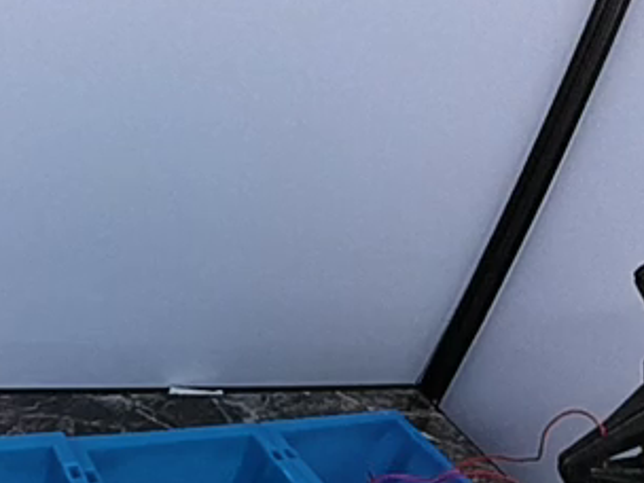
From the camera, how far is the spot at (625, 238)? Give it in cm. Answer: Roughly 82 cm from the viewpoint.
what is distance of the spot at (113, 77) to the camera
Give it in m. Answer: 0.58 m.
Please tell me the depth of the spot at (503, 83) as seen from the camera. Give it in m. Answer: Roughly 0.83 m.
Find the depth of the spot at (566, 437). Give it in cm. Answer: Estimated at 85 cm.
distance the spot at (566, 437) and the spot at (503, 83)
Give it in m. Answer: 0.43 m
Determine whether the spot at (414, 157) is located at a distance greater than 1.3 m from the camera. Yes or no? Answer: No
